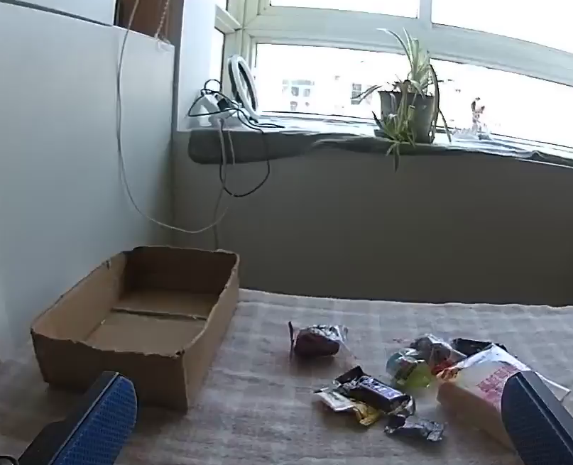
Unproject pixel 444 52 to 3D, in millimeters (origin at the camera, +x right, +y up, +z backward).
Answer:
(615, 726, -1555)

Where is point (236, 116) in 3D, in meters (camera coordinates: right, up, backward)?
(-0.122, 0.275, -1.013)

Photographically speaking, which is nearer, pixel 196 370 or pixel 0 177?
pixel 196 370

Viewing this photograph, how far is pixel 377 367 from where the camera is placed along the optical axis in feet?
1.45

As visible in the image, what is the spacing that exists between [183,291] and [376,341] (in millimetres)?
271

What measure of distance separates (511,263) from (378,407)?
76.4 centimetres

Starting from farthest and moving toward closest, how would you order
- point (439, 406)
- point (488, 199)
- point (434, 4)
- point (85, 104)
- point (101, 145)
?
point (434, 4) > point (488, 199) > point (101, 145) > point (85, 104) > point (439, 406)

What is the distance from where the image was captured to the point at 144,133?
0.81 m

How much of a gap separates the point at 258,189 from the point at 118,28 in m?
0.47

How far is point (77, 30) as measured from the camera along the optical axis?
20.05 inches

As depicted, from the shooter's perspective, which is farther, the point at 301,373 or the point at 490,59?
the point at 490,59

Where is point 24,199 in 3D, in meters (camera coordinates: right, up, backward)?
(-0.316, 0.041, -0.457)

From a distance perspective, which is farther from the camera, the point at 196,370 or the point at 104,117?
the point at 104,117

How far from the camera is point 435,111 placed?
0.91 metres

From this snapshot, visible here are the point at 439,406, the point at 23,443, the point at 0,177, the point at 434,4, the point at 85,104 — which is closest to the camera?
the point at 23,443

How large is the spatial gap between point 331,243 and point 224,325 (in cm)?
54.8

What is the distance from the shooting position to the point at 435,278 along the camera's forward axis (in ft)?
3.24

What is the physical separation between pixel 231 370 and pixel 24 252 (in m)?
0.29

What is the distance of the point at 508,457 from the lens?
0.29m

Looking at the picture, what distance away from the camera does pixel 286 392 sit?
39.7cm

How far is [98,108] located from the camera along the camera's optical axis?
61.9 cm

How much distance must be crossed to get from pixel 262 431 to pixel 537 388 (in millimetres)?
293

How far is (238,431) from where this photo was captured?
33.8 cm
